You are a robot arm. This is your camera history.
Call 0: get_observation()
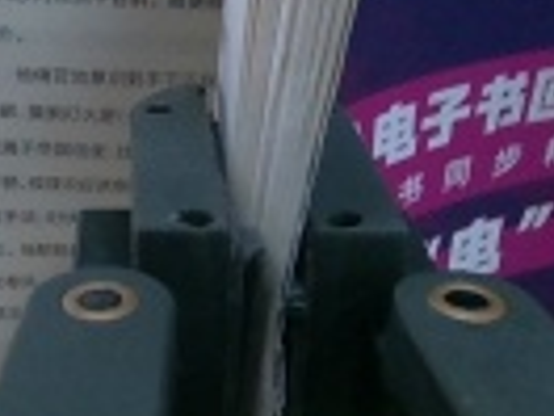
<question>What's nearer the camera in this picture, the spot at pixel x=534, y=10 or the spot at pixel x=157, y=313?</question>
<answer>spot at pixel x=157, y=313</answer>
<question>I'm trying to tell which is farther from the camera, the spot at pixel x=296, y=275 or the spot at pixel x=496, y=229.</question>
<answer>spot at pixel x=496, y=229</answer>
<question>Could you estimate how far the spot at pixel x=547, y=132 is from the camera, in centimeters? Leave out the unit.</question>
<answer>16.0</answer>
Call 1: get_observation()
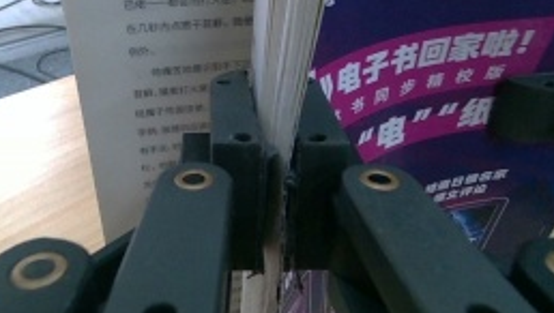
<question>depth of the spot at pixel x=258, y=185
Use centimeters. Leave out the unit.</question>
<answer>8.3</answer>
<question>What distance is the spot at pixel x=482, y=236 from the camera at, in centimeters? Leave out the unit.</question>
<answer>21.0</answer>
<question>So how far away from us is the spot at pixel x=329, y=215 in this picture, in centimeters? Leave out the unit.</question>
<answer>8.3</answer>
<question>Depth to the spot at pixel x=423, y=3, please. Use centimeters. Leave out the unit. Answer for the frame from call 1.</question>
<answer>13.7</answer>
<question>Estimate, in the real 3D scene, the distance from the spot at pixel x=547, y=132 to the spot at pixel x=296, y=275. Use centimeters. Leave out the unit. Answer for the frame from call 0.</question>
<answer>8.6</answer>
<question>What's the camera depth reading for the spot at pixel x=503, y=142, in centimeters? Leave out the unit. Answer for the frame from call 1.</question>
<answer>17.7</answer>
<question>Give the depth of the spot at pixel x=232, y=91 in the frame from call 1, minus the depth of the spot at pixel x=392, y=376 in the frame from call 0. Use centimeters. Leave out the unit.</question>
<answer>2.8</answer>
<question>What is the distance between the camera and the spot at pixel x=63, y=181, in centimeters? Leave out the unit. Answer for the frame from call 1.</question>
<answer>35.5</answer>
